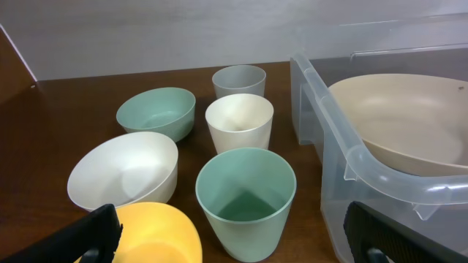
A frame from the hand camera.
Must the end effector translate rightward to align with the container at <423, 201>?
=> yep
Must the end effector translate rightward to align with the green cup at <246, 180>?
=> yep
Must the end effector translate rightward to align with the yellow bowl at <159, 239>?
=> nope
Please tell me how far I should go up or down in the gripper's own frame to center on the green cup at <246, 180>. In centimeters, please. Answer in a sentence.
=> Move the gripper 7.2 cm down.
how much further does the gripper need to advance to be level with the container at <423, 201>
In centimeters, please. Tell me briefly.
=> About 1.2 cm along the axis.
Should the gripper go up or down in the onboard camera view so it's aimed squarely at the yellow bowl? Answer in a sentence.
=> Go down to aim at the yellow bowl.
